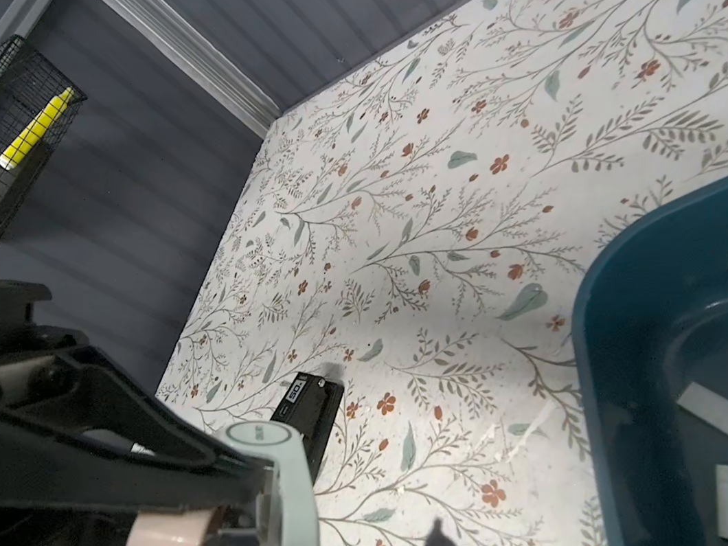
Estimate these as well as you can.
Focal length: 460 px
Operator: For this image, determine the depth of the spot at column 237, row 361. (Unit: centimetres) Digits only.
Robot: 54
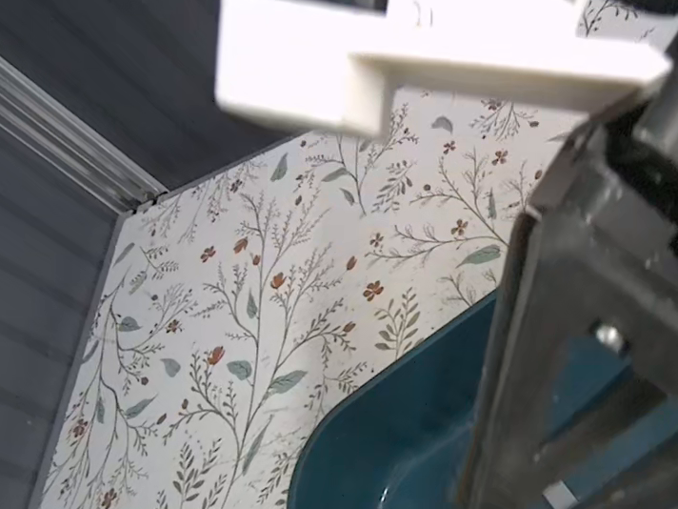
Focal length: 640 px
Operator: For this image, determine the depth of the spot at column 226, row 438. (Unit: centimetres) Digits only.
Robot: 51
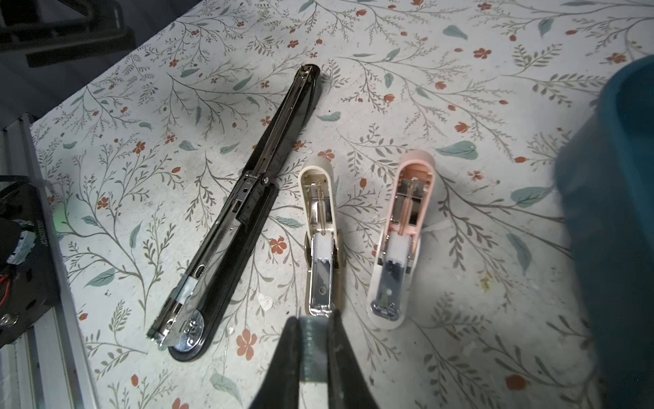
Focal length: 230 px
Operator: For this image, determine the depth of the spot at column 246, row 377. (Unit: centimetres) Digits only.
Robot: 17
